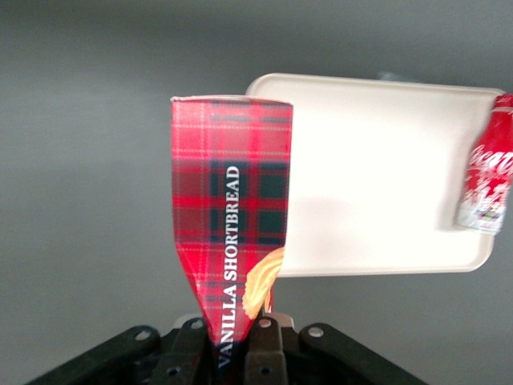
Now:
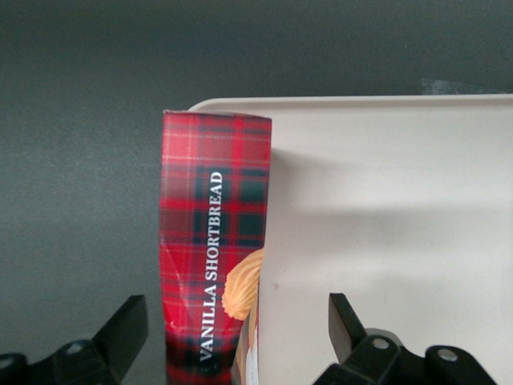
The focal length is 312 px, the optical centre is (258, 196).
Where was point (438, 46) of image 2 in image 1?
[389, 53]
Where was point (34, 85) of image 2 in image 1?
[175, 56]
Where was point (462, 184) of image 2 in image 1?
[394, 129]
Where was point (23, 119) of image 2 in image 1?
[168, 75]
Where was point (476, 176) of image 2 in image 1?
[401, 125]
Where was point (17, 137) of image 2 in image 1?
[165, 85]
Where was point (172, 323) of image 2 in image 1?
moved
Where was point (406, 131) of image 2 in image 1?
[369, 98]
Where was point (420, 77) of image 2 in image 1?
[379, 69]
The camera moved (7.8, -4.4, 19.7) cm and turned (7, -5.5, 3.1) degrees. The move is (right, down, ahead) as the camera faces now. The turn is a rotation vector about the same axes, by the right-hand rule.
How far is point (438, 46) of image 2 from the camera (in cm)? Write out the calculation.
Same point in image 1: (389, 53)
Lens distortion: small
With the camera's turn undone = (389, 53) rotated by (-7, 5.5, -3.1) degrees = (411, 84)
Disparity in y = 84 - 46 = 38 px
Pixels from centre = 84 - 196 = -112 px
Depth = (focal length * move down - pixels from centre * move ahead) / disparity = (312 * (-4.4) - (-112) * 19.7) / 38 = (-1372.8 - (-2206.4)) / 38 = 833.6 / 38 = 21.9 cm
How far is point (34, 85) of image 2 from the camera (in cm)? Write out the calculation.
Same point in image 1: (175, 56)
Lens distortion: small
With the camera's turn undone = (175, 56) rotated by (-7, 5.5, -3.1) degrees = (203, 106)
Disparity in x = 203 - 34 = 169 px
Pixels from centre = 203 - 258 = -55 px
Depth = (focal length * move right - pixels from centre * move ahead) / disparity = (312 * 7.8 - (-55) * 19.7) / 169 = (2433.6 - (-1083.5)) / 169 = 3517.1 / 169 = 20.8 cm
